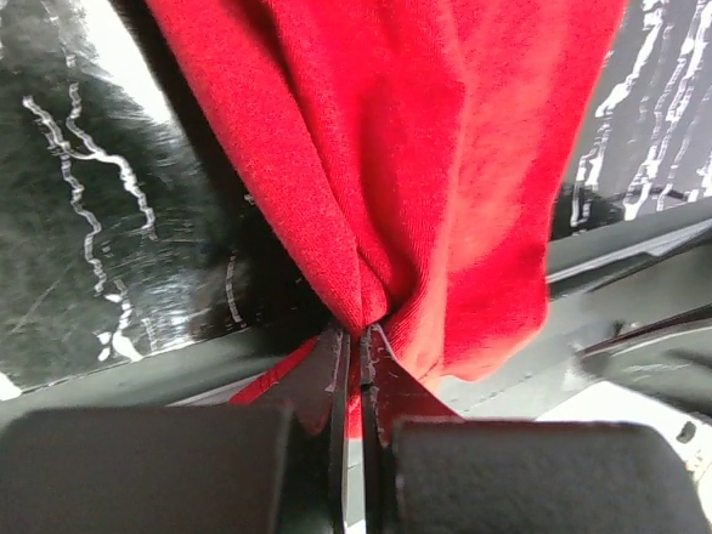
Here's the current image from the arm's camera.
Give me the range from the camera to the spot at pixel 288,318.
7.2 inches

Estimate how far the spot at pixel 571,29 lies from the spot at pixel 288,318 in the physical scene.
6.2 inches

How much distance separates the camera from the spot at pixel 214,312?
6.4 inches

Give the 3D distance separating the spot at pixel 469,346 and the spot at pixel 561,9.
5.5 inches

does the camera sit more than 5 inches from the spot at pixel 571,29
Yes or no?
yes

